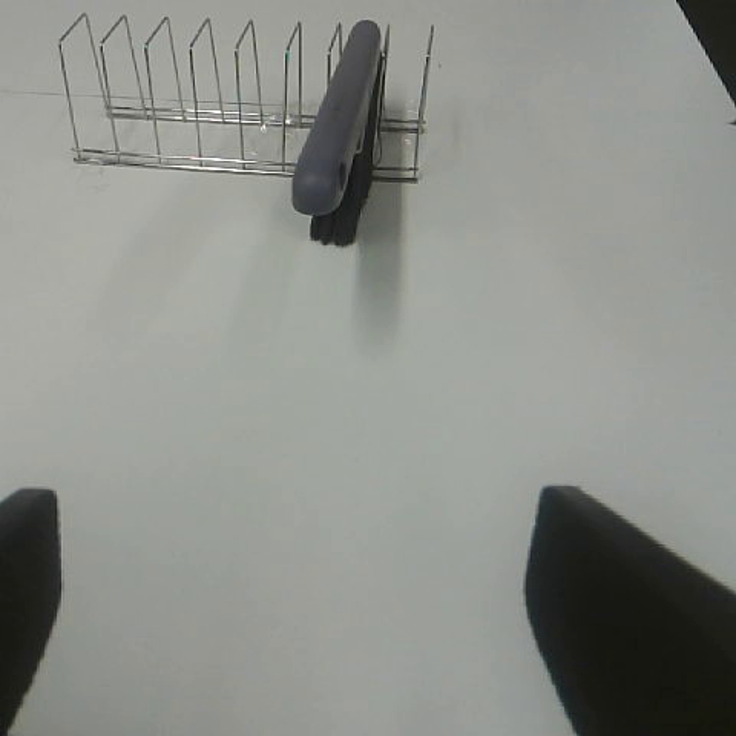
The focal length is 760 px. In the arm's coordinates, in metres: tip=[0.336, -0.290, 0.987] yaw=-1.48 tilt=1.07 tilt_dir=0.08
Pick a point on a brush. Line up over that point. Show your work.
Brush: at (339, 123)
Going straight down, the gripper lands: below the image
Offset right in the image ~ 0.038 m
Offset up in the image ~ 0.340 m
Image right, in the arm's axes = (cos(yaw), sin(yaw)) = (cos(-1.48), sin(-1.48)) = (0.091, -0.996)
Image up, in the arm's axes = (-sin(yaw), cos(yaw)) = (0.996, 0.091)
Move = offset right * image right + offset up * image up = 0.038 * (0.091, -0.996) + 0.340 * (0.996, 0.091) = (0.342, -0.007) m
New position = tip + move = (0.336, -0.290) + (0.342, -0.007) = (0.678, -0.297) m
Length of the move = sqrt(0.342**2 + (-0.007)**2) = 0.342 m
Lined up already (within 0.02 m)? 0.342 >= 0.02, so no
